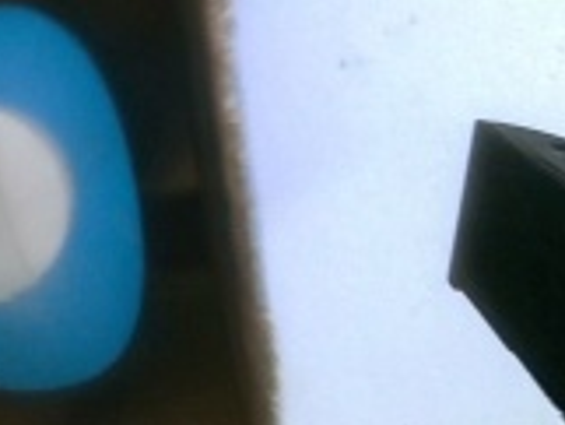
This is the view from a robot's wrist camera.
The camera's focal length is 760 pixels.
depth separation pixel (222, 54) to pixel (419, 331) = 19.9 cm
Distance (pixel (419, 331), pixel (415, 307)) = 1.1 cm
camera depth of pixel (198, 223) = 31.3 cm
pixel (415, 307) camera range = 34.4 cm
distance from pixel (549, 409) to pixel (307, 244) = 12.6 cm
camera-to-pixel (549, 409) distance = 36.4 cm
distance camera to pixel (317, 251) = 33.1 cm
